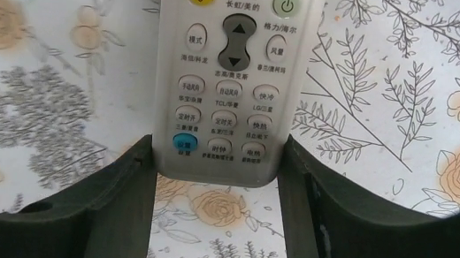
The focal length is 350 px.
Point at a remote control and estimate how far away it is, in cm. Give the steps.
Pixel: (244, 59)
Edge pixels: (160, 25), (314, 35)
Span in the image = sqrt((314 - 160)^2 + (35 - 25)^2) = 154 px
Physical span ≈ 4.8 cm
Depth = focal length * physical span / span in the image = 350 * 4.8 / 154 = 10.9 cm
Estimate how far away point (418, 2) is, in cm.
14.5
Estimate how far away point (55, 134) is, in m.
0.179
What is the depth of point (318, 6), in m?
0.105
